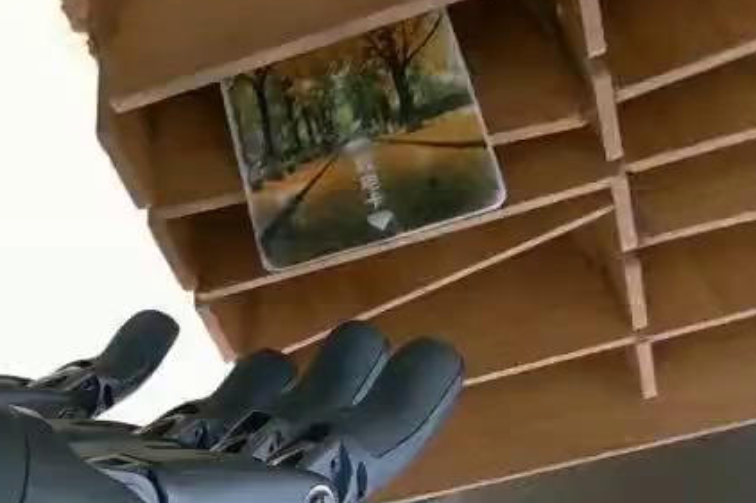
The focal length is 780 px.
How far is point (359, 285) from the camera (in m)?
0.202
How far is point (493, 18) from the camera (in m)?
0.193
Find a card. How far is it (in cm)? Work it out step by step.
Pixel: (364, 153)
Edge pixels: (244, 177), (476, 105)
Size in pixels = √((476 - 244)² + (177 - 105)²) = 243 px
Actual size ≈ 5.3 cm
Depth = focal length · actual size / size in pixels = 780 · 5.3 / 243 = 17.0 cm
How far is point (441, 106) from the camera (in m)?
0.169
